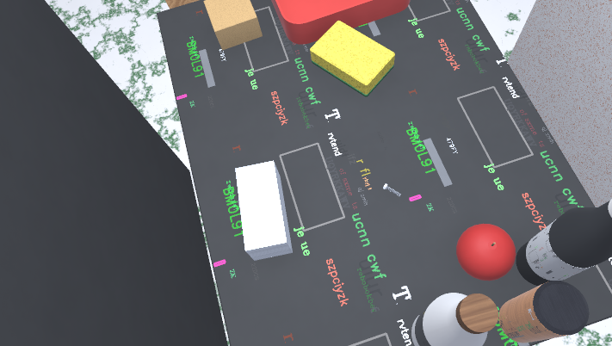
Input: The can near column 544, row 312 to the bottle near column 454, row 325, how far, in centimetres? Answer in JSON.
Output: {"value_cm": 11.9}
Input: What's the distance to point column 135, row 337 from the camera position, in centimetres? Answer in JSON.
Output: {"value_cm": 68.9}
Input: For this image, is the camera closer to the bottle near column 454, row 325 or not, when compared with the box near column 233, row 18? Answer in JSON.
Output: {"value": true}
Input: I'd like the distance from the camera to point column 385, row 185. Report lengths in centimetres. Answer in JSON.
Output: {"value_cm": 64.6}
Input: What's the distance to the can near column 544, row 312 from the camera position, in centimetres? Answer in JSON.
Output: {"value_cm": 44.0}
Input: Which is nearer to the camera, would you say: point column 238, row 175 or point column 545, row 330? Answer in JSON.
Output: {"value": "point column 545, row 330"}
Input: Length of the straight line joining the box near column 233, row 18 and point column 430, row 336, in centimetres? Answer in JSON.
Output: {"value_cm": 56.7}
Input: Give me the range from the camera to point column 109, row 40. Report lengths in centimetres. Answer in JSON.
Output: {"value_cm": 163.4}
